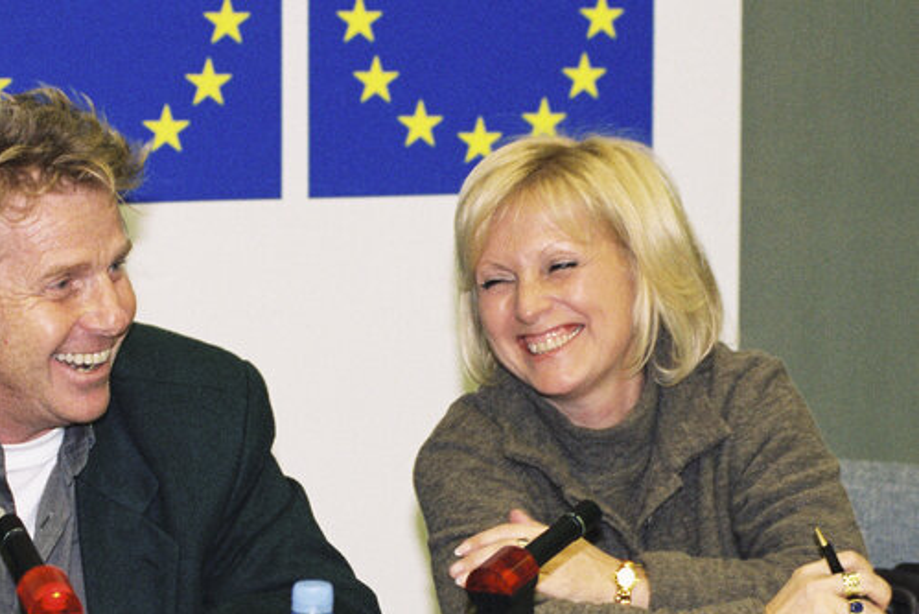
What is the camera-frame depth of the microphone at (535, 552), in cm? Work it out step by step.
Opposite edges: (467, 592), (602, 513)
Physical size parallel to the image plane ≈ 11.9 cm
Size in the image = √((602 - 467)² + (592 - 513)²) = 156 px
Focal length ≈ 4890 px
Distance from the camera = focal length · physical size / size in the image = 4890 · 11.9 / 156 = 373.0 cm
